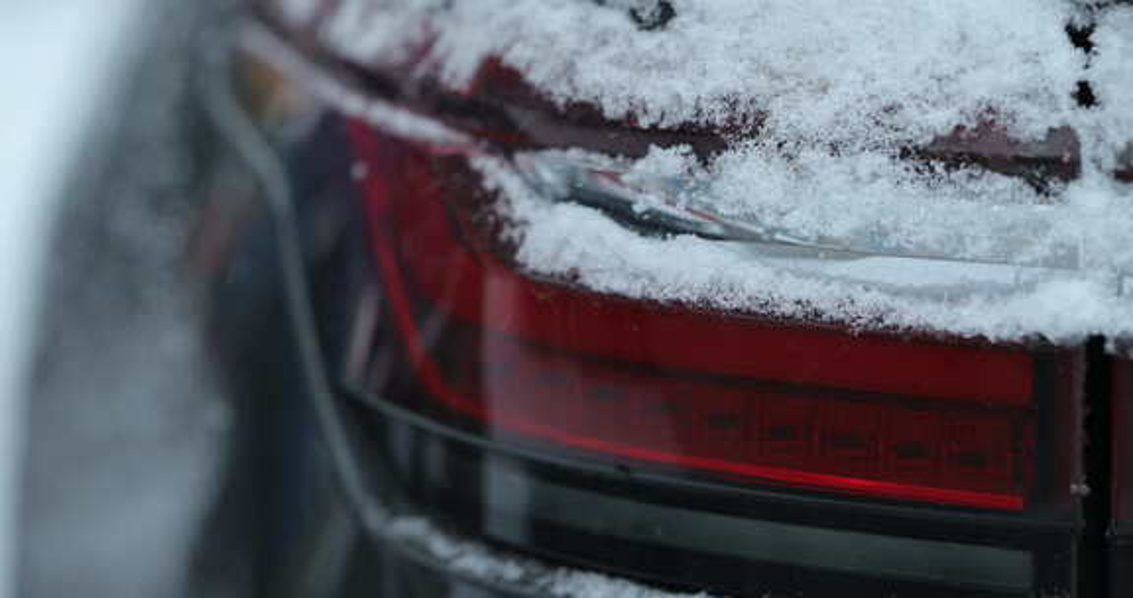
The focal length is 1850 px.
[request] Work out how far the tail light lens at <689, 366> is from the camera's viewpoint.
[reply] Roughly 87.3 centimeters from the viewpoint.
[request] Give me the range from the camera to the spot at pixel <1106, 120>.
[reply] About 81.1 centimeters from the camera.
[request] From the camera, how far is the spot at pixel <569, 207>?
[reply] About 89.1 centimeters.
[request] Tell me the distance from the camera to the spot at pixel <836, 95>.
[reply] It's 83.6 centimeters away.
[request] The spot at pixel <1120, 22> is how far from the camera?
[reply] The camera is 82.3 centimeters from the spot at pixel <1120, 22>.
